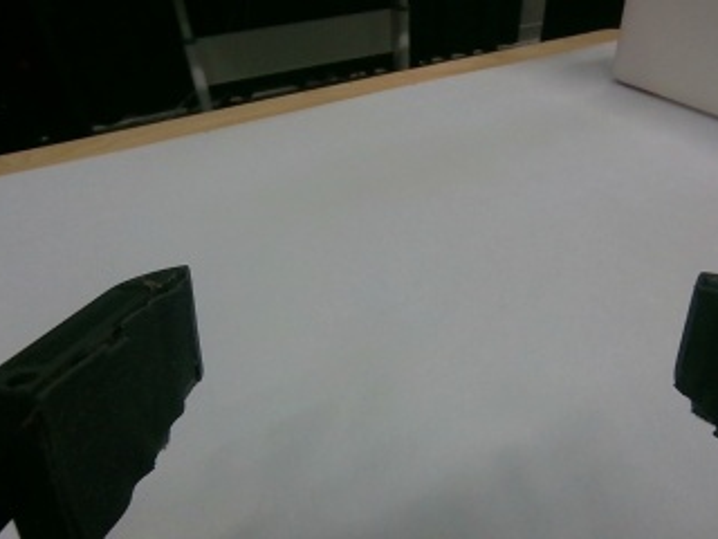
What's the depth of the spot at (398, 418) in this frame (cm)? Around 18 cm.
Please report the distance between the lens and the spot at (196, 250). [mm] Roughly 277 mm from the viewpoint.
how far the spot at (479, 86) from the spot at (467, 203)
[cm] Around 21 cm, point to point.
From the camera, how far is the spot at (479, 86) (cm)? I'd estimate 45 cm.
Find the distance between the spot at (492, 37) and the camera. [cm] Somewhere near 257 cm.
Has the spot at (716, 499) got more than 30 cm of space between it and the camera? Nope.
